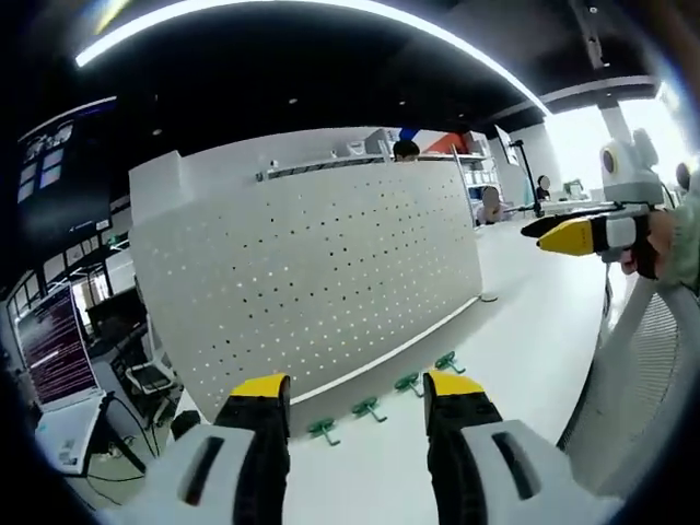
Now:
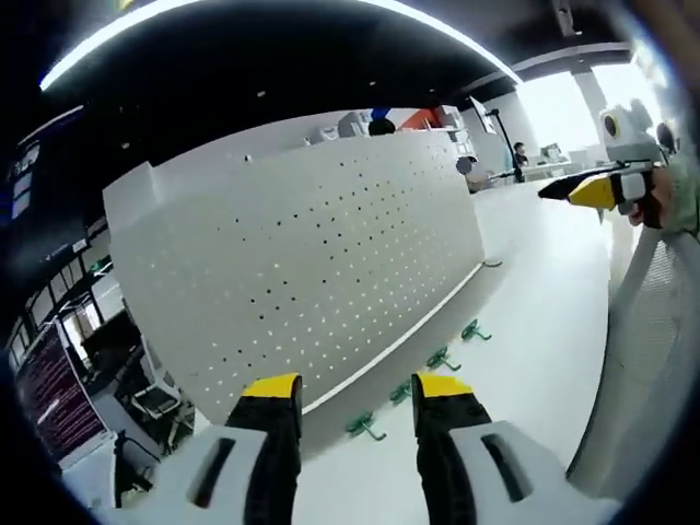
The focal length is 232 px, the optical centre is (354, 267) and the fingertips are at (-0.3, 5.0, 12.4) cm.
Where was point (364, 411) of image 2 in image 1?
[328, 417]
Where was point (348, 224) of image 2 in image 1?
[354, 241]
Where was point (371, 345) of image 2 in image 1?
[349, 359]
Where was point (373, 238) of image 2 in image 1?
[376, 257]
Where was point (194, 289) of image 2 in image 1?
[201, 283]
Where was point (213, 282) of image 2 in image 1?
[219, 279]
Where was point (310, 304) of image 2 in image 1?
[296, 312]
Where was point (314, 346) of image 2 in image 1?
[295, 350]
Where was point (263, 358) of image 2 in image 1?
[247, 352]
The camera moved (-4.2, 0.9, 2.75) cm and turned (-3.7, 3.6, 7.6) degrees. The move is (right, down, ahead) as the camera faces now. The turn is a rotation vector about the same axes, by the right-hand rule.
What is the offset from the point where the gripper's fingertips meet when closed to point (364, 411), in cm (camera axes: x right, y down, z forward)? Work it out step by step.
Match in image 1: (328, 417)
Lens distortion: significant, but it mostly cancels in the depth
Without the rotation = (328, 417) rotated by (3.7, -3.6, -7.6) degrees = (333, 400)
Parallax in x = 333 - 364 = -31 px
Pixels from centre = 333 - 354 = -21 px
Depth = (focal length · move right - pixels from centre · move ahead) / parallax = (232 · (-4.2) - (-21) · 2.75) / (-31) = (-974.4 - (-57.75)) / (-31) = -916.65 / (-31) = 29.6 cm
Right of the camera ≈ 1.6 cm
Down from the camera ≈ 21.3 cm
Offset = (right, down, depth) - fingertips = (1.6, 21.3, 29.6) - (-0.3, 5.0, 12.4) = (1.9, 16.3, 17.2) cm
Between the fingers? no
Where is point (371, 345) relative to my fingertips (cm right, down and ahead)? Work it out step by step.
Match in image 1: (349, 359)
Lens distortion: small
Without the rotation = (349, 359) rotated by (3.7, -3.6, -7.6) degrees = (346, 343)
Parallax in x = 346 - 371 = -25 px
Pixels from centre = 346 - 354 = -8 px
Depth = (focal length · move right - pixels from centre · move ahead) / parallax = (232 · (-4.2) - (-8) · 2.75) / (-25) = (-974.4 - (-22)) / (-25) = -952.4 / (-25) = 38.1 cm
Right of the camera ≈ 2.9 cm
Down from the camera ≈ 13.2 cm
Offset = (right, down, depth) - fingertips = (2.9, 13.2, 38.1) - (-0.3, 5.0, 12.4) = (3.2, 8.2, 25.7) cm
Between the fingers? no
